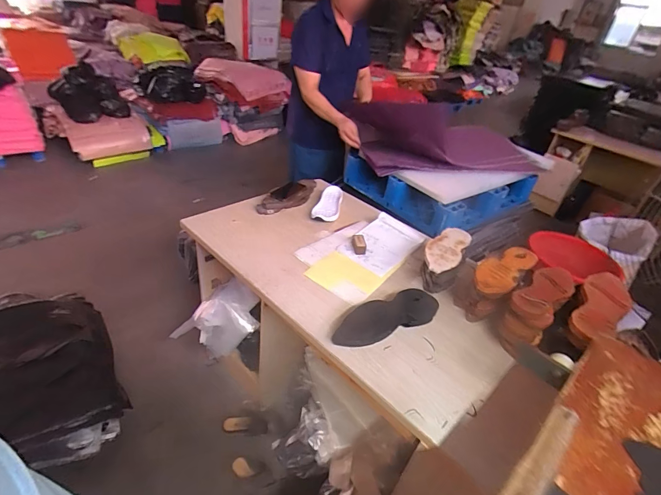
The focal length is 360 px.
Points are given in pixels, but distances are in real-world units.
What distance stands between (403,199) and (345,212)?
30.2 cm

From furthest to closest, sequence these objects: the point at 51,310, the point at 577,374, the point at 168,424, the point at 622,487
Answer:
the point at 51,310
the point at 168,424
the point at 577,374
the point at 622,487

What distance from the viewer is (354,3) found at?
1582 millimetres

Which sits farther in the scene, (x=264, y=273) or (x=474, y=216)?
(x=474, y=216)

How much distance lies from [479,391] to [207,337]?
3.296 feet

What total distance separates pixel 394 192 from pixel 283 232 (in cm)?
53.8

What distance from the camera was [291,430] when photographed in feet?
4.352

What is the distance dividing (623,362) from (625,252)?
1519mm

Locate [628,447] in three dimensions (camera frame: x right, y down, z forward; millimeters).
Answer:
(447, 299, 534)

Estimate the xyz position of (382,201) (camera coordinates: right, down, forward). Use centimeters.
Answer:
(22.9, -20.3, 156.2)

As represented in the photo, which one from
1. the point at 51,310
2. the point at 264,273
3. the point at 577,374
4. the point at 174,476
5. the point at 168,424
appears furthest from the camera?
the point at 51,310

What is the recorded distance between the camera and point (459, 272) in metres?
1.197

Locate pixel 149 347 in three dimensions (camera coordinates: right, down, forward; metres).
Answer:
(-0.811, 0.451, 1.601)

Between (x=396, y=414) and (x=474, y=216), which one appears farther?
(x=474, y=216)

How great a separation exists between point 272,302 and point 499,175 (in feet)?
3.910

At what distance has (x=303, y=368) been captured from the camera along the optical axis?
1.416m

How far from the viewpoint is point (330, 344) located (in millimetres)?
859

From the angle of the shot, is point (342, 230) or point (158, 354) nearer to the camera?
point (342, 230)

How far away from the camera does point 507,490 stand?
448 mm

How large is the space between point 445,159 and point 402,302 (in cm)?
80.3

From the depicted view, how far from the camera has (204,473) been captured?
4.033 ft

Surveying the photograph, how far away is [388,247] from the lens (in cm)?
121.7

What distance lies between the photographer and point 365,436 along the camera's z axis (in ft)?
3.755
